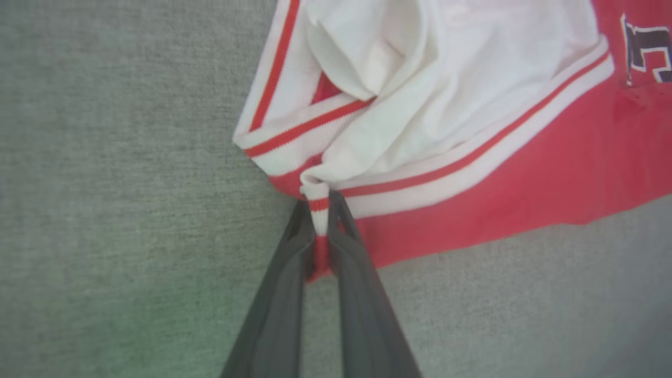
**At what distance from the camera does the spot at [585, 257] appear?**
About 15cm.

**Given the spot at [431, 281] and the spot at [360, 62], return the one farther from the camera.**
The spot at [431, 281].

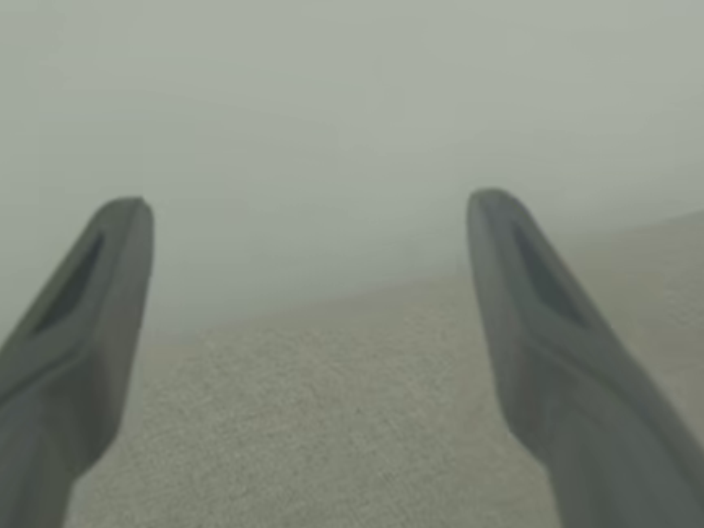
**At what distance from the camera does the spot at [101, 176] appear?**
About 48cm.

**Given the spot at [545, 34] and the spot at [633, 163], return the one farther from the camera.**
The spot at [633, 163].

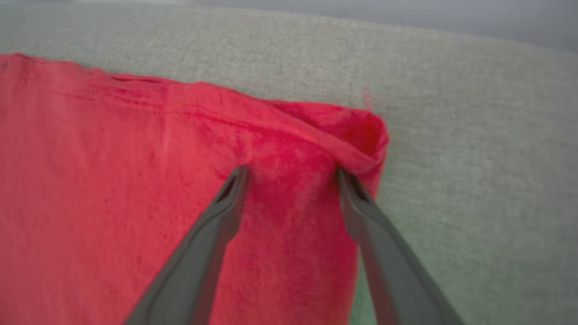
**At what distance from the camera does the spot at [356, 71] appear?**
About 13cm.

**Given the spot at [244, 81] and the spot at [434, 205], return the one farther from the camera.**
The spot at [244, 81].

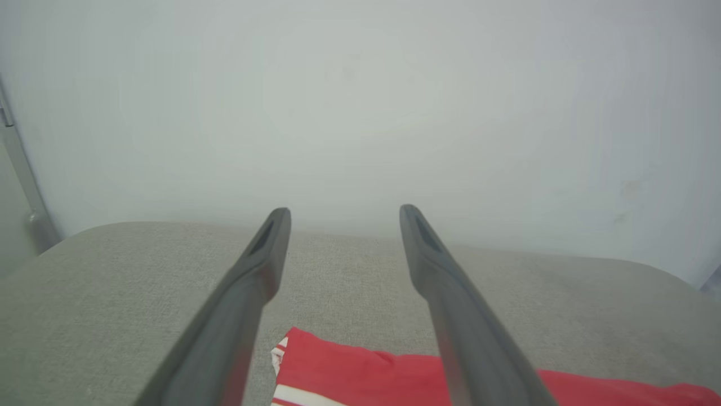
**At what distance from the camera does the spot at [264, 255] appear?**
About 8cm.

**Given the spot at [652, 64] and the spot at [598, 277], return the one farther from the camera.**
The spot at [652, 64].

